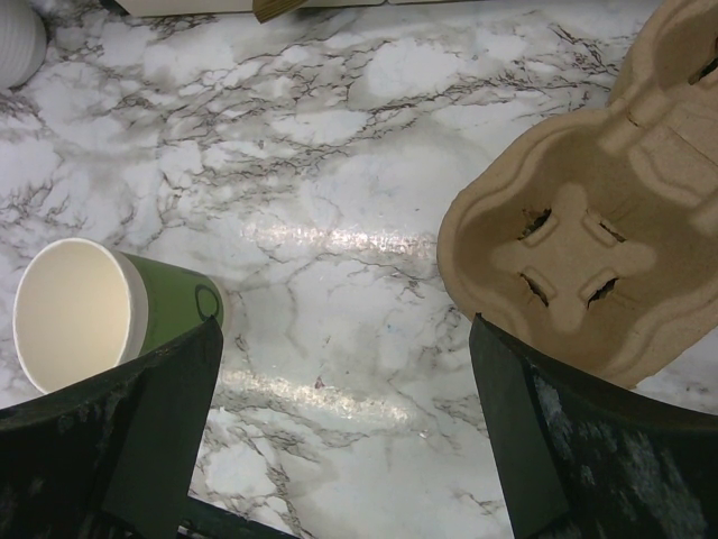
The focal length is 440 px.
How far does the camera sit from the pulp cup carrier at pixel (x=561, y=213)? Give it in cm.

21.9 centimetres

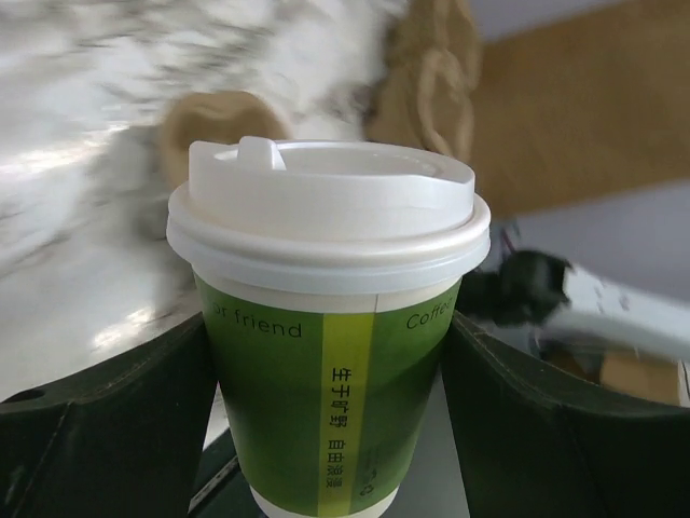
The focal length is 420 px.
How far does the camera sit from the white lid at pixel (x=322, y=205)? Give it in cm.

8.3 centimetres

